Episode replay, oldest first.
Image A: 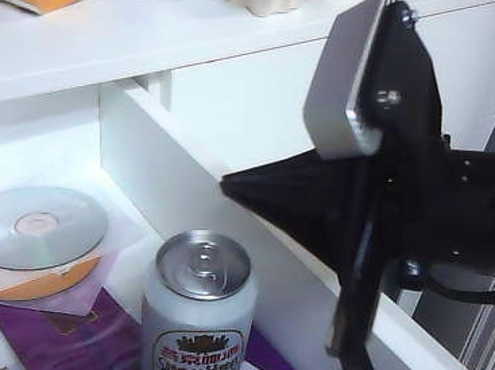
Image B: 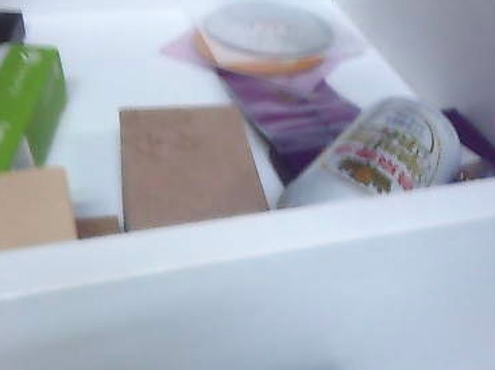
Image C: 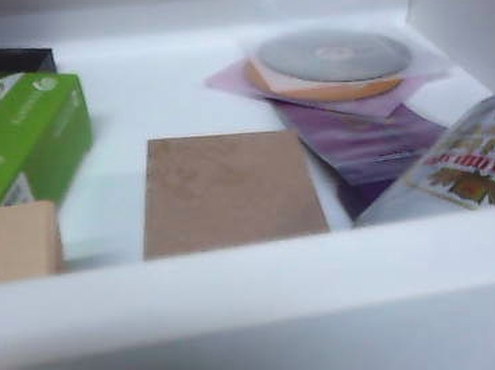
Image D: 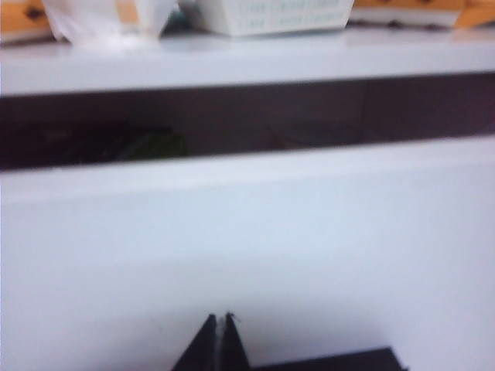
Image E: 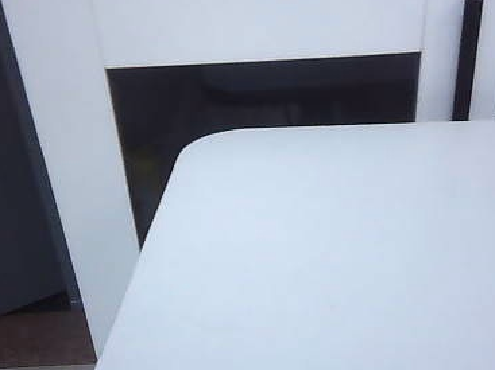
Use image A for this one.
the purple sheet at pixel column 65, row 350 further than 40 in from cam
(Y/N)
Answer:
N
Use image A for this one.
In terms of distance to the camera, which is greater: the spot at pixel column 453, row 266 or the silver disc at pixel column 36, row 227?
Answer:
the silver disc at pixel column 36, row 227
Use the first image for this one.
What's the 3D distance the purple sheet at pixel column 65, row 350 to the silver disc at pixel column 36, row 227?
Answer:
5.8 in
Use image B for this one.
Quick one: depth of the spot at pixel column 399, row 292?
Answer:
8.5 in
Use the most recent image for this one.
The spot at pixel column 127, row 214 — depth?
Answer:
23.0 in
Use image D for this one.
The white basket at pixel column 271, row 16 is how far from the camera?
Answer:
10.9 in
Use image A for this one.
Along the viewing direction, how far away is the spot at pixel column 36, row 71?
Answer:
18.1 in
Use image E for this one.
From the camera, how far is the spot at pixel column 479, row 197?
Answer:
15.0 in
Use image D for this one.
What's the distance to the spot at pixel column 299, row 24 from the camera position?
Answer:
11.5 in
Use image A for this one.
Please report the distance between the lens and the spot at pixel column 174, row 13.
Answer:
22.8 in
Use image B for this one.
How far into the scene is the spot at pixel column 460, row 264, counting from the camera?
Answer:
8.5 in
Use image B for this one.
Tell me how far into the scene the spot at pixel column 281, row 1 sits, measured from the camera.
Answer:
24.7 in
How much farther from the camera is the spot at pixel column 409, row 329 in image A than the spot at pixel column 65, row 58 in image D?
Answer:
6.2 in
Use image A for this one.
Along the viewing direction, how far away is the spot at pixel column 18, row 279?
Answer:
19.1 in
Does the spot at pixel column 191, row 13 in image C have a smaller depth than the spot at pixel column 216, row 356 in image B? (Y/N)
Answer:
N
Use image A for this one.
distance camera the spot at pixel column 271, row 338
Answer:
17.4 in
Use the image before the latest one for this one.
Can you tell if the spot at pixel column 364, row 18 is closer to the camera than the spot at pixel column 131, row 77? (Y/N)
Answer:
N
